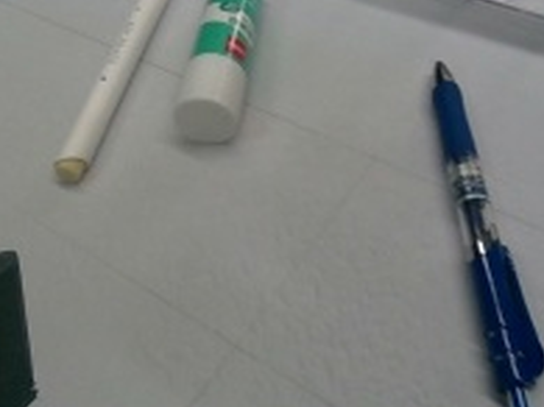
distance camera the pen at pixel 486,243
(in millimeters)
Approximately 201 mm.
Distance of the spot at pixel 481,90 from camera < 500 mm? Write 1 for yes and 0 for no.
1
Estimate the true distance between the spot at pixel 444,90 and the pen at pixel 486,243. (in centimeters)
Approximately 7 cm.
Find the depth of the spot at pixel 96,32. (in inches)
Approximately 12 in.
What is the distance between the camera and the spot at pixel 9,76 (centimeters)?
Approximately 29 cm.
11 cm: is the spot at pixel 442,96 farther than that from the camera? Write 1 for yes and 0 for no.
1
